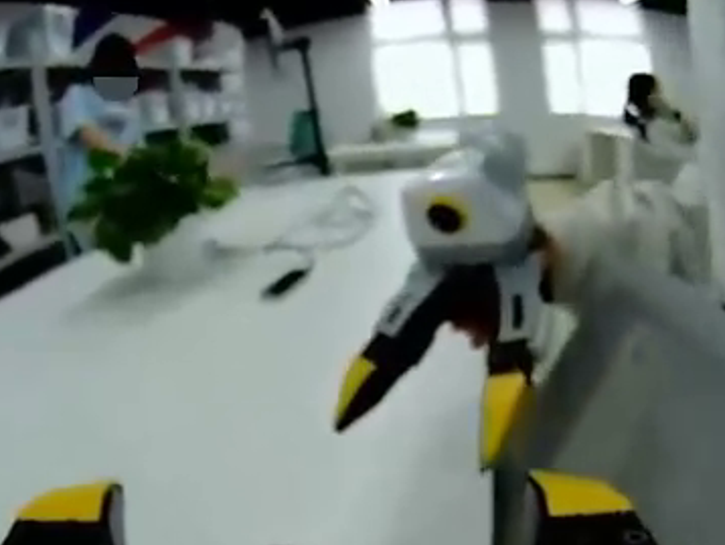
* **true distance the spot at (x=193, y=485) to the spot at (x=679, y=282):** 39.0 centimetres
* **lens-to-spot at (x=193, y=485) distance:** 31.5 centimetres
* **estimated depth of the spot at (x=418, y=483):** 30.9 centimetres
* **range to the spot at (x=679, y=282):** 20.4 centimetres
